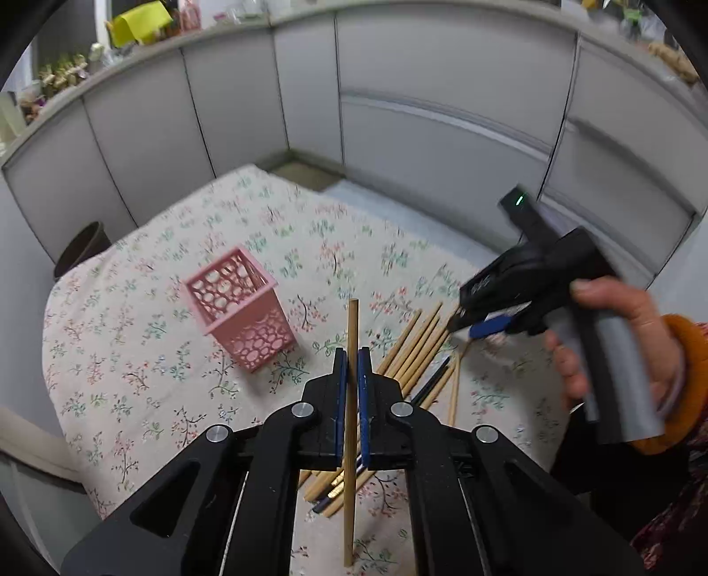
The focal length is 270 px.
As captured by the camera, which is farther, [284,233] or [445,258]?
[284,233]

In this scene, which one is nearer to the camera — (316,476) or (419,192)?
(316,476)

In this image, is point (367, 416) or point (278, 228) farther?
point (278, 228)

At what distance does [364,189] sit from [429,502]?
1.112 m

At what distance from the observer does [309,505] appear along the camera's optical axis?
0.184 m

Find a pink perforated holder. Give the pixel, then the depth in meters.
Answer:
(239, 305), 0.207 meters

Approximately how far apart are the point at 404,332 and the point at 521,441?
17.7 cm

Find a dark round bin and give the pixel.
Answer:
[82,247]

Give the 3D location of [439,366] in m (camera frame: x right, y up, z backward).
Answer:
(0.088, -0.080, -0.266)

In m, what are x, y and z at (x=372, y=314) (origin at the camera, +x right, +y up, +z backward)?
(0.021, -0.028, -0.312)

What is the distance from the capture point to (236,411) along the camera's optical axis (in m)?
0.243

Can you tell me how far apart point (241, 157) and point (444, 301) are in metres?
1.123

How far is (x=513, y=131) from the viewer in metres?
0.508

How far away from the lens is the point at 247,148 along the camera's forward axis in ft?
3.391

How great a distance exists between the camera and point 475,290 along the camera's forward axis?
20.3 centimetres

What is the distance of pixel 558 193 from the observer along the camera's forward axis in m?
0.518

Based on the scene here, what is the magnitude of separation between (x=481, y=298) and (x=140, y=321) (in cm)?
43.3

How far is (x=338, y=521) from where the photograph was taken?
173 millimetres

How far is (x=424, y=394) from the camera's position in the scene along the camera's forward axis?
0.814 feet
